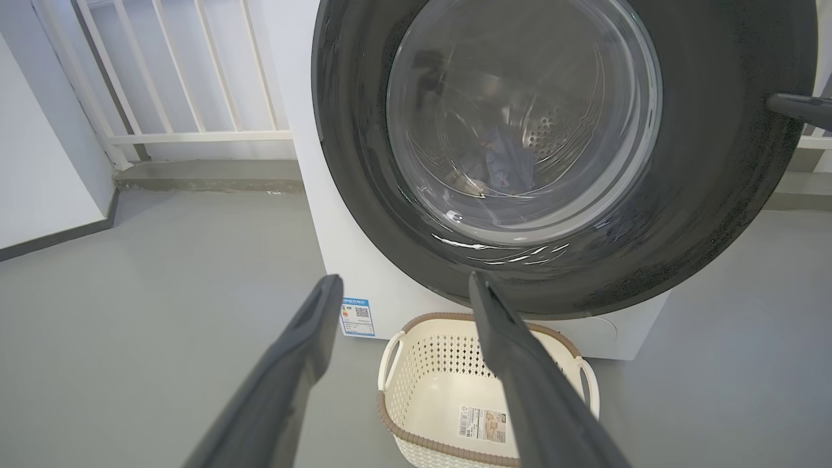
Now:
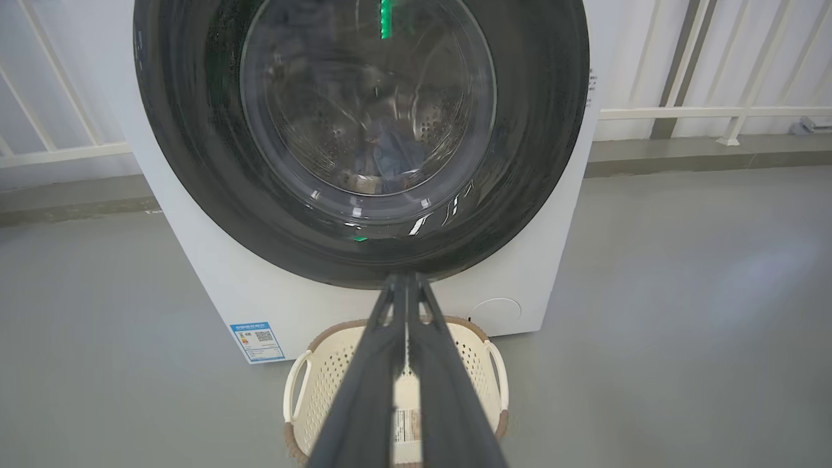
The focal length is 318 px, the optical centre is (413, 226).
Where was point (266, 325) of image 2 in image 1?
[366, 303]
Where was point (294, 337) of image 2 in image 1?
[387, 318]
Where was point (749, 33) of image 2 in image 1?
out of view
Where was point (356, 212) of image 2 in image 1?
[465, 210]
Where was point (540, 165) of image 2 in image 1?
[667, 184]
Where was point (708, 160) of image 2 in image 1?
out of view
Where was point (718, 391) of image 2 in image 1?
out of view
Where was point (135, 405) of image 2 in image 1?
[248, 351]
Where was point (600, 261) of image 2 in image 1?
[712, 300]
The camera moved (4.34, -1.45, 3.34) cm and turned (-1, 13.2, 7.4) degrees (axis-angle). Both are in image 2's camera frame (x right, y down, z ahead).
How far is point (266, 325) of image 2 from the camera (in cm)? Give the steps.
In image 1: (366, 303)
Lens distortion: small
With the camera's turn undone = (366, 303) rotated by (1, -13.2, -7.4) degrees = (299, 312)
Disparity in x = 299 − 266 = 33 px
Pixels from centre = 299 − 413 = -114 px
Depth = (focal length × move right − pixels from centre × move ahead) / disparity = (318 × 4.34 − (-114) × 3.34) / 33 = (1380.12 − (-380.76)) / 33 = 1760.88 / 33 = 53.4 cm
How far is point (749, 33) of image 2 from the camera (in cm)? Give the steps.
In image 1: out of view, so can't triangulate
Depth ≈ 103.2 cm
